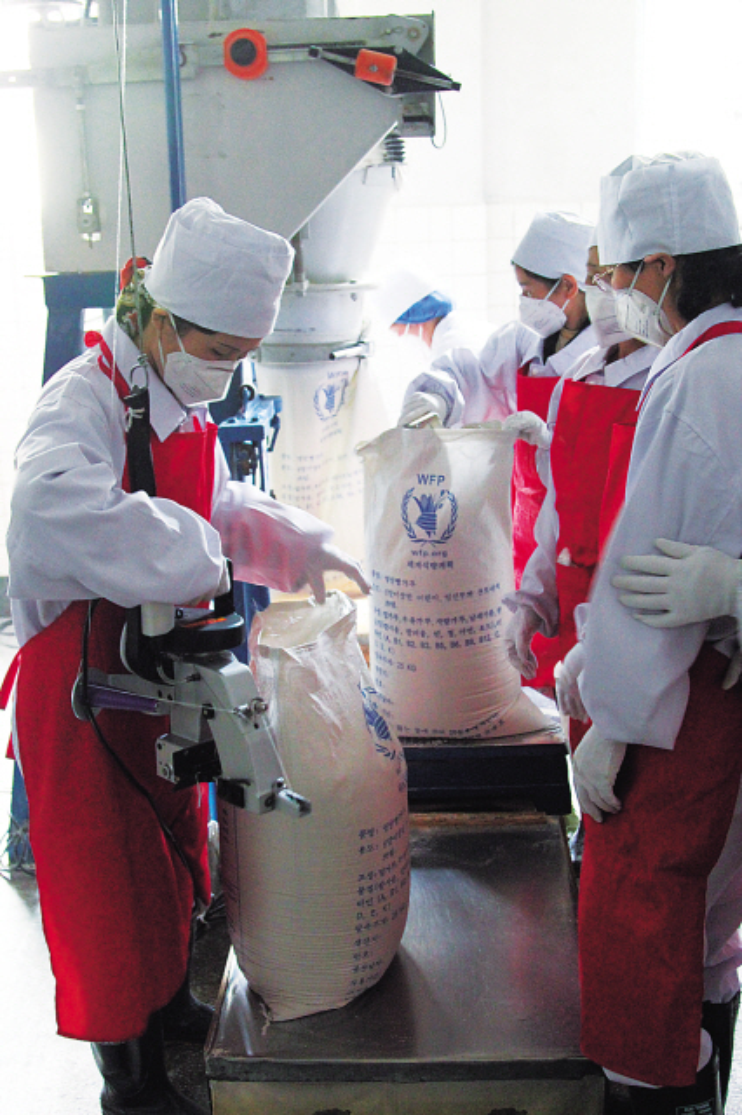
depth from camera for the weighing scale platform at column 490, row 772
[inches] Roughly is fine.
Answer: The weighing scale platform at column 490, row 772 appears at a camera distance of 118 inches.
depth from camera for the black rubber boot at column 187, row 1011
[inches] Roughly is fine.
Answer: The black rubber boot at column 187, row 1011 appears at a camera distance of 115 inches.
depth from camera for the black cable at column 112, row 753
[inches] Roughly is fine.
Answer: The black cable at column 112, row 753 appears at a camera distance of 97 inches.
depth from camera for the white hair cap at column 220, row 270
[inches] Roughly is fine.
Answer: The white hair cap at column 220, row 270 appears at a camera distance of 97 inches.
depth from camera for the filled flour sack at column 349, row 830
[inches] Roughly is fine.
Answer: The filled flour sack at column 349, row 830 appears at a camera distance of 96 inches.
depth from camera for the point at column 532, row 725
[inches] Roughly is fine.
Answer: The point at column 532, row 725 appears at a camera distance of 122 inches.
